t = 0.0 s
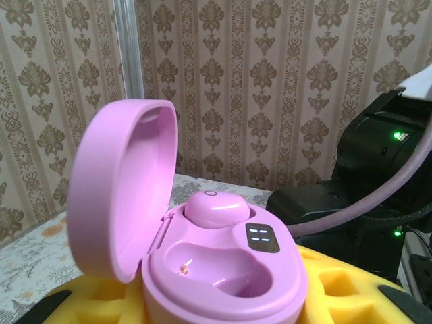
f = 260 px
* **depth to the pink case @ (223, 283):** 2.8 in
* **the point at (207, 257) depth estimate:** 3.0 in
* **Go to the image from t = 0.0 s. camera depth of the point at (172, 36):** 28.4 in
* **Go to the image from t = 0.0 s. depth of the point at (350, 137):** 8.5 in
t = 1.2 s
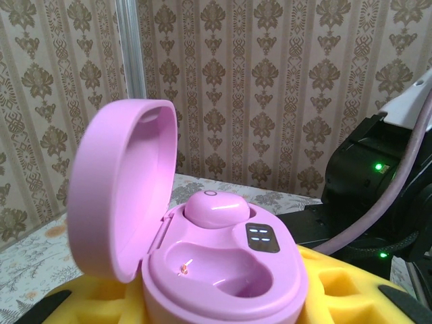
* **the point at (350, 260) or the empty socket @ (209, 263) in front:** the empty socket @ (209, 263)
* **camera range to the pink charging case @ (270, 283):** 2.2 in
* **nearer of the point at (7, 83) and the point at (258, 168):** the point at (7, 83)
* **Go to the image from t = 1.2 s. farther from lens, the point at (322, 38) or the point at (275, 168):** the point at (275, 168)
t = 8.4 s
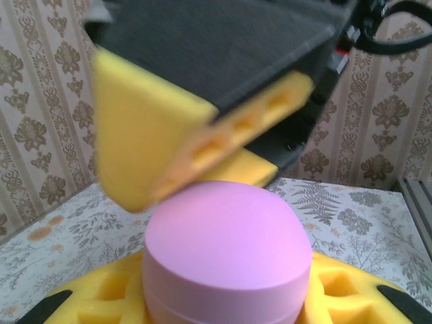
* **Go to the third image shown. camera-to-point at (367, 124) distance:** 23.0 in
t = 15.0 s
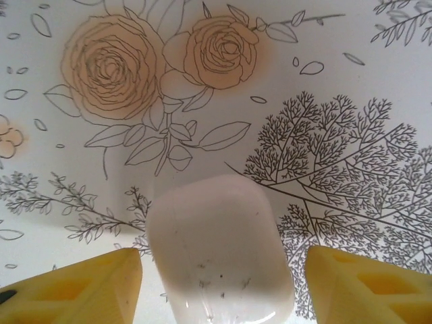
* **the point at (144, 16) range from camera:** 3.8 in
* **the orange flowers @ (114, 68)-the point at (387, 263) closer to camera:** the point at (387, 263)
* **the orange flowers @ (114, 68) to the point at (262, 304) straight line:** 4.0 in
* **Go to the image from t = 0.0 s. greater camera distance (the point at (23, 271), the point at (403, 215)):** the point at (23, 271)
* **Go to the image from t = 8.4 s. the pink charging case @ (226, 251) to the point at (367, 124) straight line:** 25.0 in
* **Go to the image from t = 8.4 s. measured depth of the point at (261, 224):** 2.5 in
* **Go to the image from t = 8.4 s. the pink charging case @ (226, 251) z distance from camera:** 2.1 in
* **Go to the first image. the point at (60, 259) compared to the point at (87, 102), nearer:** the point at (60, 259)
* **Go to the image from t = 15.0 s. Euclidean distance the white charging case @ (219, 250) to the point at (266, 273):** 0.7 in
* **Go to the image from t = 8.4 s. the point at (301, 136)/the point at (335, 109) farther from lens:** the point at (335, 109)
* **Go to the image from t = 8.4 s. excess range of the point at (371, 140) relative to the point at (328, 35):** 21.1 in
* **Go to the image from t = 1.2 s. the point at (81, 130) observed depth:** 26.6 in
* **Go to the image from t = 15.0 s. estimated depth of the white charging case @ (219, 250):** 3.4 in
